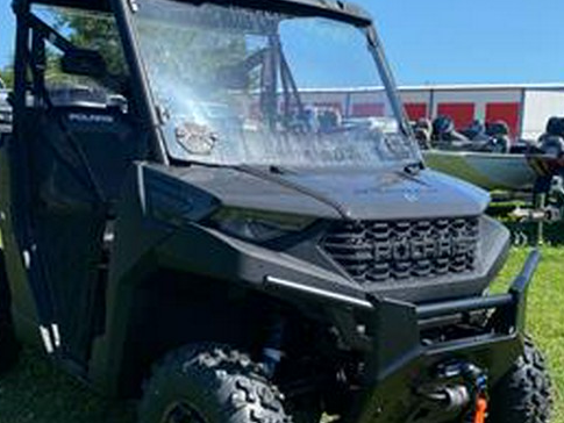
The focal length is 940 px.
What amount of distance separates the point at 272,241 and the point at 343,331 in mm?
386

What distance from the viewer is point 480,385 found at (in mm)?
3508

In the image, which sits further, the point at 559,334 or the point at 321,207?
the point at 559,334

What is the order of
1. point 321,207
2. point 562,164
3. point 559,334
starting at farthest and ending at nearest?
point 562,164
point 559,334
point 321,207

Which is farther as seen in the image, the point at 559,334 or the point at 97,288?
the point at 559,334

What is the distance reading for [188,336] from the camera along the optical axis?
3.83 m

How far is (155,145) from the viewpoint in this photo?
136 inches

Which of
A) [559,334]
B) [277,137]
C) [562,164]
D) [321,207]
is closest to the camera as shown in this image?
[321,207]

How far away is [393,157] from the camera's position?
4147 mm

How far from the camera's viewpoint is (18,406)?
4.62m

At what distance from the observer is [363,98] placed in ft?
14.3

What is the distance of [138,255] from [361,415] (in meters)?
0.97

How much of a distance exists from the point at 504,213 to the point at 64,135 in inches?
412

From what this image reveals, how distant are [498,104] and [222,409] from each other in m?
38.2

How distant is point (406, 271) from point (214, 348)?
2.42 feet

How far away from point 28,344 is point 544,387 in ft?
7.85

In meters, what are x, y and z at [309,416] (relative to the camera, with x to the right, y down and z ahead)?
(0.13, 0.97, 4.43)

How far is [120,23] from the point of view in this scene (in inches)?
142

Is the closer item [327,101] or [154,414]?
[154,414]

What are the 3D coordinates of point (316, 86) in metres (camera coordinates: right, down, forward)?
(0.15, -0.55, 4.17)

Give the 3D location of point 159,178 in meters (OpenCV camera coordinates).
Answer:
(-0.43, -0.12, 3.34)

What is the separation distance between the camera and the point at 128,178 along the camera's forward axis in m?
3.46

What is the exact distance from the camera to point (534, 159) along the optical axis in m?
11.9
